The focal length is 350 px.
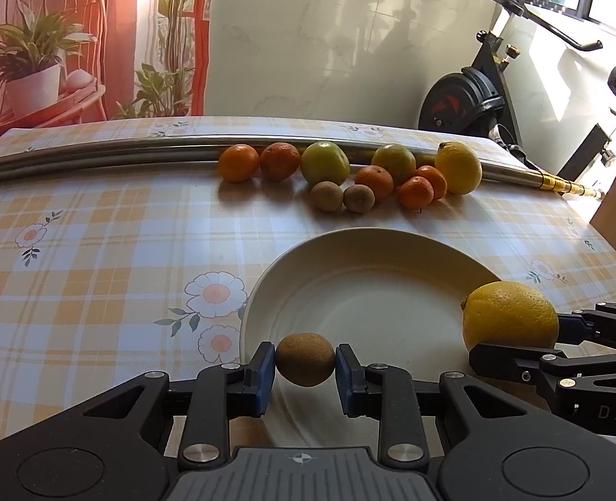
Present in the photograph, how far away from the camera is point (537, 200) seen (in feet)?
1.42

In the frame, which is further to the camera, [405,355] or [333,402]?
[405,355]

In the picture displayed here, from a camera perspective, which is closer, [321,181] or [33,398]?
[33,398]

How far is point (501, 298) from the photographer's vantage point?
0.575ft

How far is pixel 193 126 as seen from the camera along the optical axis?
416mm

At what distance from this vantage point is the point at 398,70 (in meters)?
1.39

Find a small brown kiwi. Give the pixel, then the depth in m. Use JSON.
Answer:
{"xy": [305, 359], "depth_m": 0.136}

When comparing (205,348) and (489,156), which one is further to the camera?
(489,156)

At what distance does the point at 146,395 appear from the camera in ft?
0.26

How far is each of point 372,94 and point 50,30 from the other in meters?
1.32

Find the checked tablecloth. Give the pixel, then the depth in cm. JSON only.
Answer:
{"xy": [78, 243], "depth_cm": 22.5}

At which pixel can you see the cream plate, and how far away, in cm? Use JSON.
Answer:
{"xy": [356, 257], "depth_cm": 24.0}

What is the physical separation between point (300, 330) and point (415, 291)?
93 mm

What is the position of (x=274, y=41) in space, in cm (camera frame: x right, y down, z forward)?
(-13.0, -83.4, 119.9)

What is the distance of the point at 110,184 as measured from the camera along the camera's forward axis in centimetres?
29.0

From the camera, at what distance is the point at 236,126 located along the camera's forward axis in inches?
16.93

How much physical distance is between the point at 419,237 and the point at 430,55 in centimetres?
151.0

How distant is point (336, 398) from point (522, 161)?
950 mm

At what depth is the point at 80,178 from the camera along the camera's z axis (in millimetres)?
291

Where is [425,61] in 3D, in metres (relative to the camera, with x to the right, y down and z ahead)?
(0.545, -0.885, 1.377)
